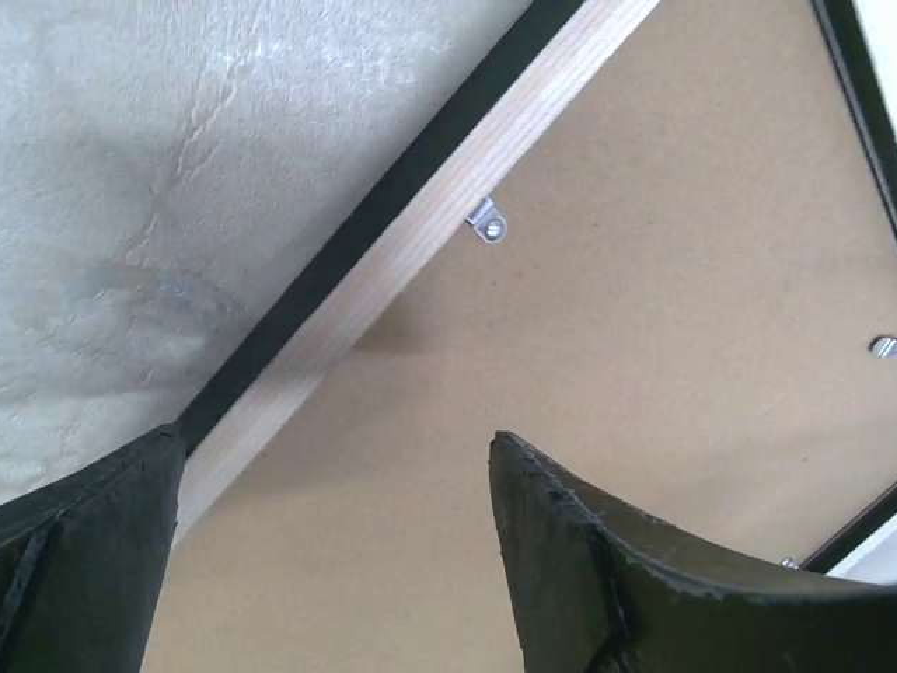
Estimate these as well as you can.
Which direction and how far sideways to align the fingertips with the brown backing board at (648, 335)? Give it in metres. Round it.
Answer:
Right: 0.10 m.
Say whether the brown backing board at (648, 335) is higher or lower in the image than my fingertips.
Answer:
Higher.
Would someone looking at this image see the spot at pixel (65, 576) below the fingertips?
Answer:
Yes.
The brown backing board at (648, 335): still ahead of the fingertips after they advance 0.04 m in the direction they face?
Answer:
Yes.
